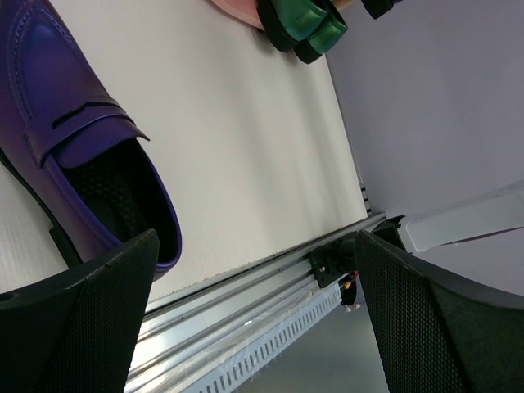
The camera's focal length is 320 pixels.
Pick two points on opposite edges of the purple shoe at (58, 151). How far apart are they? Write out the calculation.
Physical size ≈ 11.2 cm
Edge pixels: (17, 178), (123, 110)
Size in the image = √((123 - 17)² + (178 - 110)²) = 126 px
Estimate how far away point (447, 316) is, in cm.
7.8
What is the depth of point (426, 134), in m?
0.807
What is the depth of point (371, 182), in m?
0.910
